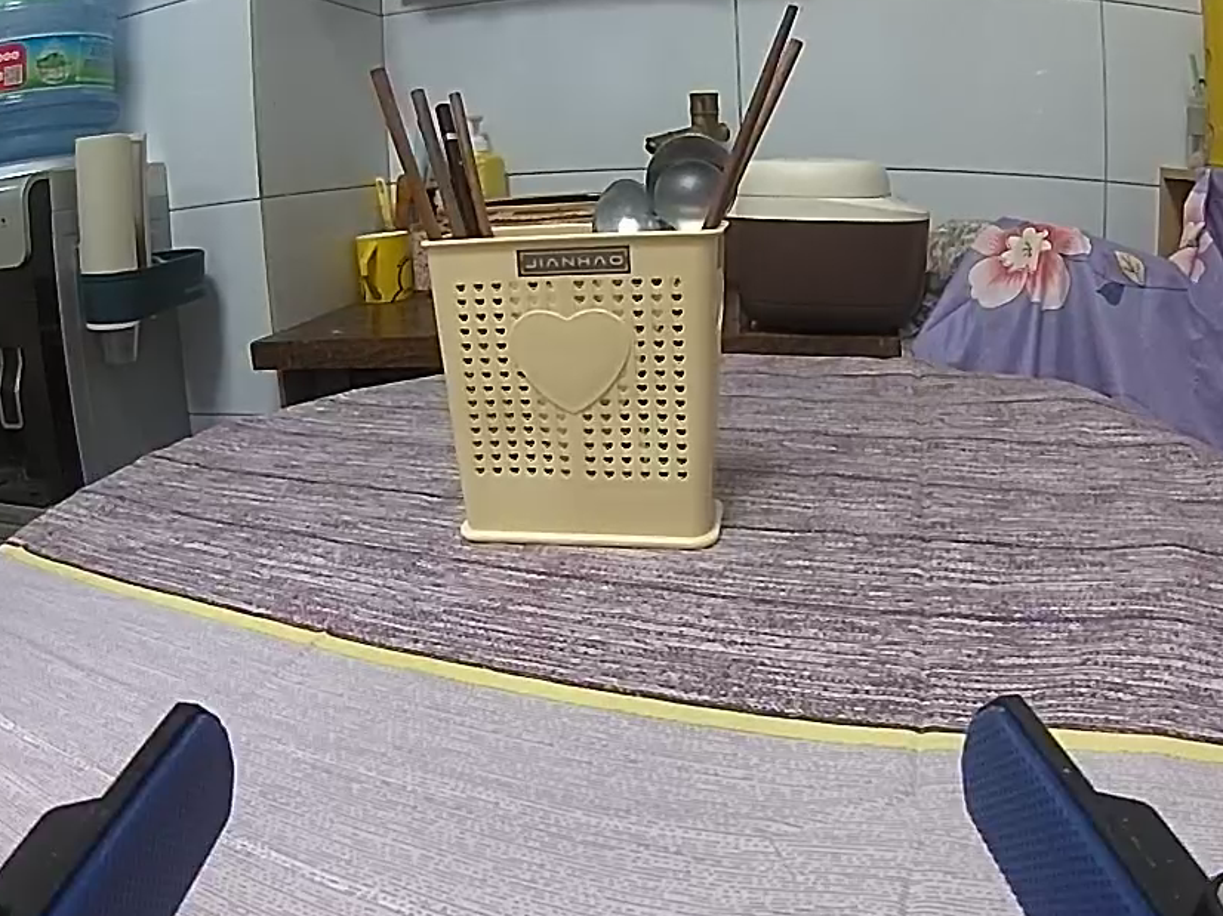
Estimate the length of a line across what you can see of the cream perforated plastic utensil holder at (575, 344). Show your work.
Physical size ≈ 13.2 cm
Opposite edges: (448, 385), (717, 388)
Size in the image = √((717 − 448)² + (388 − 385)²) = 269 px
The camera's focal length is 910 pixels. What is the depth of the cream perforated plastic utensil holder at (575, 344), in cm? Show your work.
Depth = focal length × physical size ÷ size in the image = 910 × 13.2 ÷ 269 = 44.7 cm
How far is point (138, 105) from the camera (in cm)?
111.2
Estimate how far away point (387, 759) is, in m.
0.293
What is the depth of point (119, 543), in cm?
48.0
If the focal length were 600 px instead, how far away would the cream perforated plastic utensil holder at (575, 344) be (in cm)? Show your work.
Depth = focal length × physical size ÷ size in the image = 600 × 13.2 ÷ 269 = 29.4 cm
